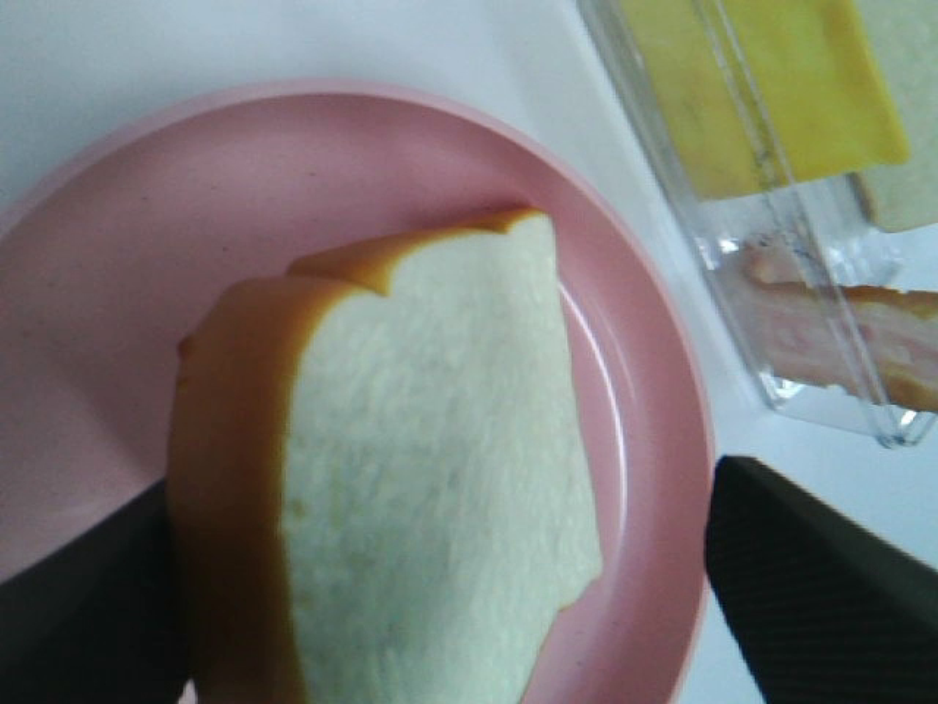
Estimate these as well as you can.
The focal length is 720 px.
**Question:** In the wrist camera image, what side-to-side and up-down translation aligns the tool tip with the plate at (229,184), in cm?
**Answer:** 5.4 left, 4.2 up

**Question:** By how much should the gripper move forward to bring its tips level with the plate, in cm?
**Answer:** 6.8

